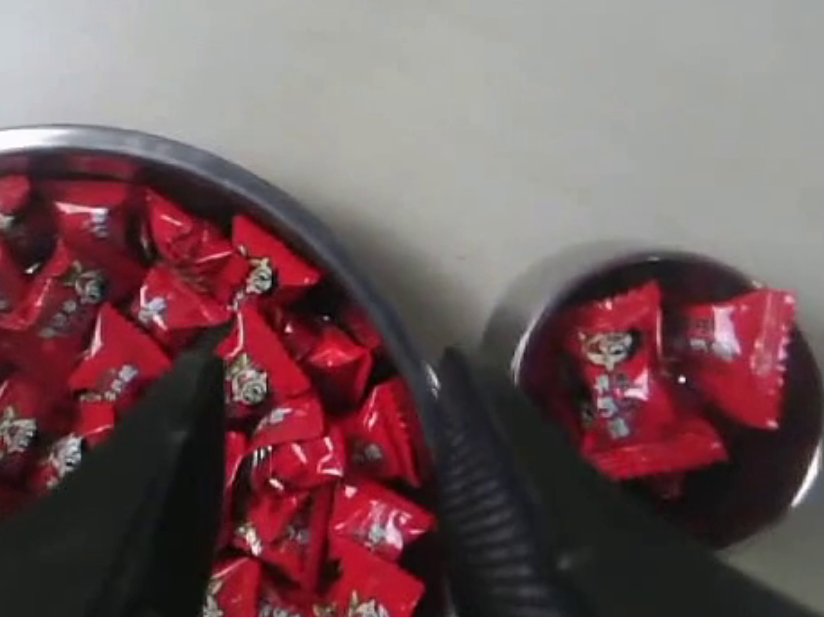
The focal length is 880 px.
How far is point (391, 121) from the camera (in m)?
0.280
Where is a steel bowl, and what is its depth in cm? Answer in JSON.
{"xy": [733, 499], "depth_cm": 20.0}
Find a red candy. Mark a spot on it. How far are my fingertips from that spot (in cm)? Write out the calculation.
Where the fingertips would meet: at (333, 413), depth ≈ 12.0 cm
Red candy: at (729, 342), depth ≈ 18.9 cm
Ahead = object depth - fingertip depth = 18.9 - 12.0 = 6.9 cm
Right of the fingertips ≈ 8.3 cm
Down from the fingertips ≈ 0.3 cm
Distance = sqrt(ahead^2 + right^2 + down^2) = sqrt(6.9^2 + 8.3^2 + 0.3^2) = 10.8 cm
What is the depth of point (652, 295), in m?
0.194
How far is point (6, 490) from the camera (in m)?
0.261
